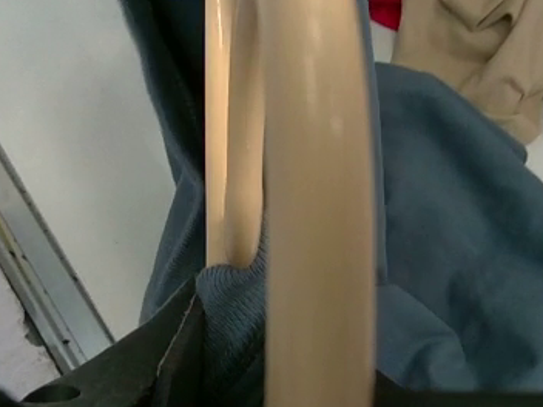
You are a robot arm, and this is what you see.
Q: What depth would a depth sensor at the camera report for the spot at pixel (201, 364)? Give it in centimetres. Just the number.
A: 10.2
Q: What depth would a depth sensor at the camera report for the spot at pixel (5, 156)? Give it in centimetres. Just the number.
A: 46.7
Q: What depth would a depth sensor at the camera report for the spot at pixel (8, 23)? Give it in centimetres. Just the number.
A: 49.9
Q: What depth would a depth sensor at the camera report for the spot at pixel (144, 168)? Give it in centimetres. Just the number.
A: 46.3
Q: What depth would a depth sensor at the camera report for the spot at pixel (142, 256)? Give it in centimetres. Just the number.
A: 44.2
